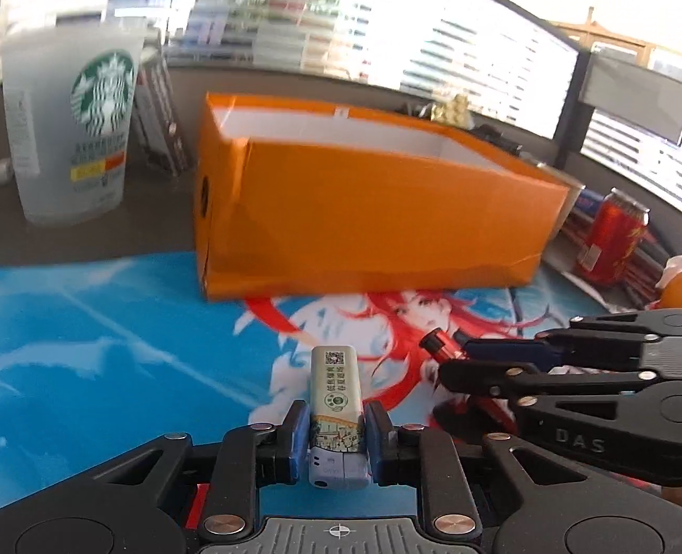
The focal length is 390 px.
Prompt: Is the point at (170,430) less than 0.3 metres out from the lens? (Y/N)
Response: Y.

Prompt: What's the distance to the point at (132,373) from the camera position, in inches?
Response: Approximately 6.9 inches.

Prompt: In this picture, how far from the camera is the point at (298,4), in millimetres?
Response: Approximately 420 millimetres.

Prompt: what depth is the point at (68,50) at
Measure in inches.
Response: Approximately 8.1 inches.

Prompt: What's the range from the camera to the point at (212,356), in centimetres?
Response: Approximately 20.0 centimetres.

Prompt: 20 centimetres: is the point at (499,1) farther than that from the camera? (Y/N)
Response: Y.

